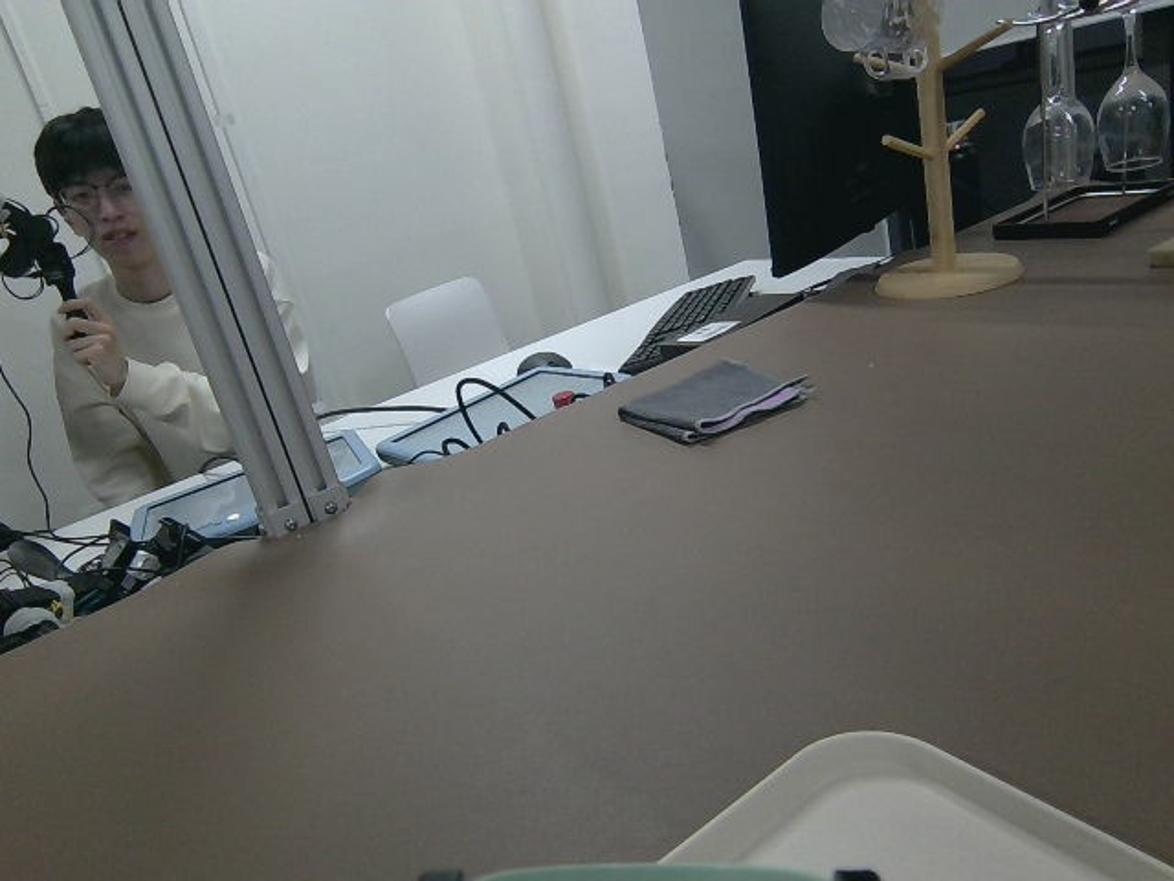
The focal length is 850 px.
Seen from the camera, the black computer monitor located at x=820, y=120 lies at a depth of 1035 millimetres.
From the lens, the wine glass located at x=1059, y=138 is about 1005 millimetres away.
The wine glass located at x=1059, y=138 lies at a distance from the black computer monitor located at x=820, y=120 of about 278 millimetres.
